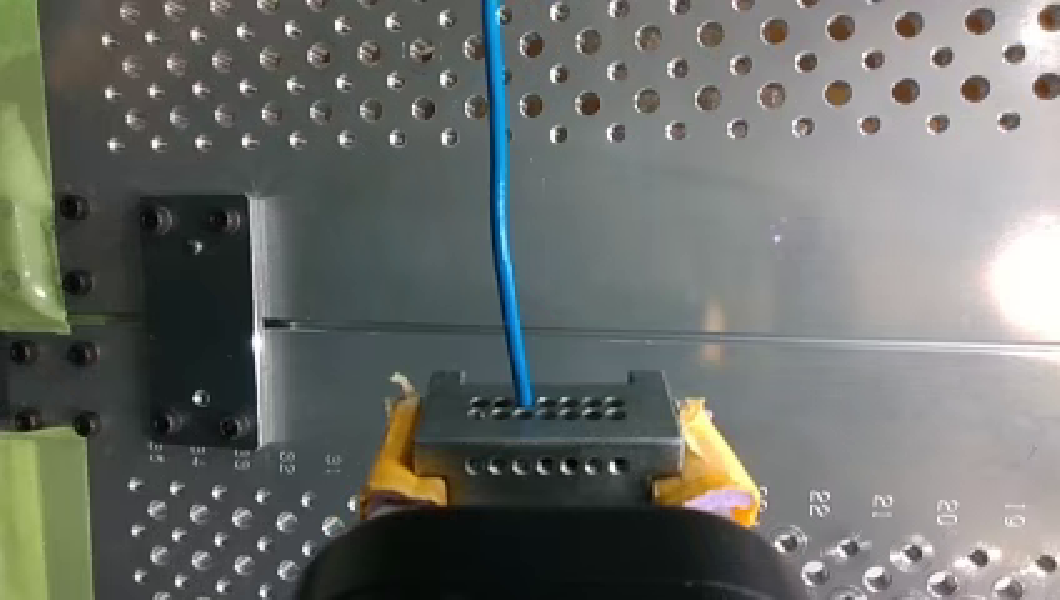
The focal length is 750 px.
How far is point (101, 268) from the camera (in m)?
0.309
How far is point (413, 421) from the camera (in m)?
0.126
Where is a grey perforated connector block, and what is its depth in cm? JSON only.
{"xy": [546, 423], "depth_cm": 11.7}
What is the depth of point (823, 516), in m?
0.257
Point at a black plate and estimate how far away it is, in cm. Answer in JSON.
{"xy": [198, 321], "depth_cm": 29.7}
